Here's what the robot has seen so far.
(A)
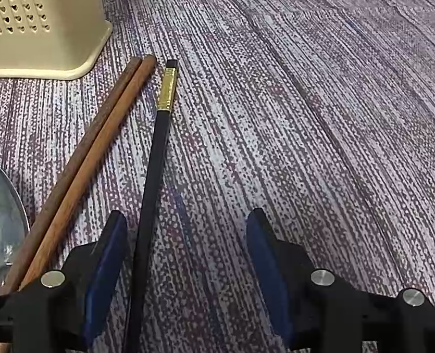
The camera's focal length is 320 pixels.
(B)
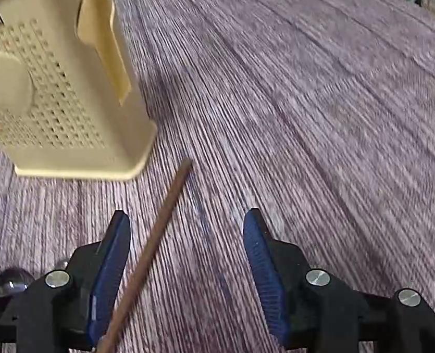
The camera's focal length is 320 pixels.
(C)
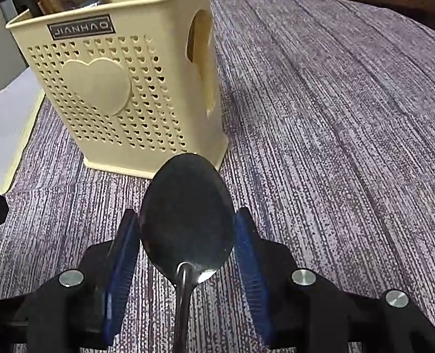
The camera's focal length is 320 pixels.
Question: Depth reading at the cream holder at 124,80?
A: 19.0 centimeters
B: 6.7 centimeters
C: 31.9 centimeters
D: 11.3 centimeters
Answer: A

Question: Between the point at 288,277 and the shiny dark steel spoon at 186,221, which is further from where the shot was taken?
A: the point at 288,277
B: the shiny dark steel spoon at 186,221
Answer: B

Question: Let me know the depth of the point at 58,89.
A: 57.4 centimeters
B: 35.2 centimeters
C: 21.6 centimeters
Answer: C

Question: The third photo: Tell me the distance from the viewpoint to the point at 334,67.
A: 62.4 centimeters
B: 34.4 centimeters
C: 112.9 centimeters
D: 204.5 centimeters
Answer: B

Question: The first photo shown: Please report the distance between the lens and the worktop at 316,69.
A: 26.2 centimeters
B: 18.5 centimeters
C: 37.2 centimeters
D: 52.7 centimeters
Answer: B

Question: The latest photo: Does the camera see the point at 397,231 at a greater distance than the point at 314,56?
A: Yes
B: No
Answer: B

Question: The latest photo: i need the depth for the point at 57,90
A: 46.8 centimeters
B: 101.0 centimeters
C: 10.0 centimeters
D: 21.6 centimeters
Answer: D

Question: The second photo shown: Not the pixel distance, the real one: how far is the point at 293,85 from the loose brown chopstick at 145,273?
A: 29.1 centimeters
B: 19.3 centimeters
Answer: B

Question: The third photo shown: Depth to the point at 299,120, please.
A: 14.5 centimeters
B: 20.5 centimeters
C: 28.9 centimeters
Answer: C

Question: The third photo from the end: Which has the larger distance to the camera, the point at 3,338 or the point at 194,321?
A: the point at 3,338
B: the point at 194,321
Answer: B

